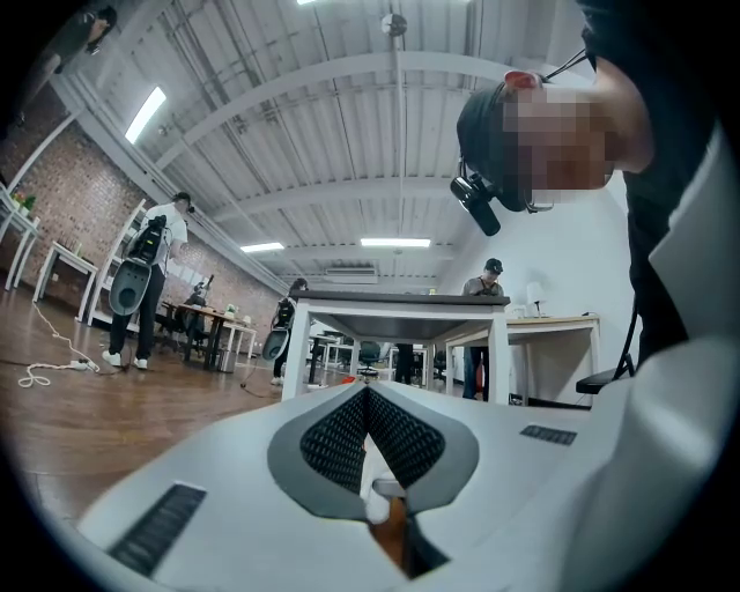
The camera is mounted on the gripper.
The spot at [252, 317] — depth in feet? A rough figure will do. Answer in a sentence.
The spot at [252, 317] is at a depth of 15 feet.
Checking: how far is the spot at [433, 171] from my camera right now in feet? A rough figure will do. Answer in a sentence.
In this image, the depth of the spot at [433, 171] is roughly 7 feet.
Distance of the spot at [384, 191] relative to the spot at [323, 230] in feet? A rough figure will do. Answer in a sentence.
As the crow flies, the spot at [323, 230] to the spot at [384, 191] is 6 feet.
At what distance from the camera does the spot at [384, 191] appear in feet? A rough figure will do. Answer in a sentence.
From the viewpoint of this photo, the spot at [384, 191] is 8 feet away.
